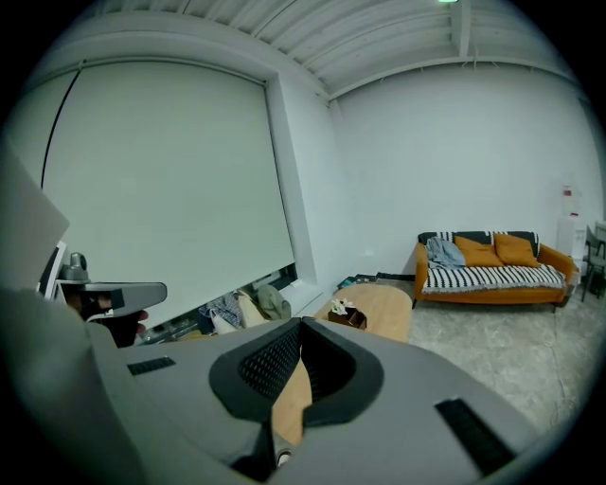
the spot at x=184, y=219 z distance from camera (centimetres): 69
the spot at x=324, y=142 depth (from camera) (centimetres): 139
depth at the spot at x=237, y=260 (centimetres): 94
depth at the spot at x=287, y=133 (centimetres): 103
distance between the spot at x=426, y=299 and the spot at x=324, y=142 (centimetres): 189
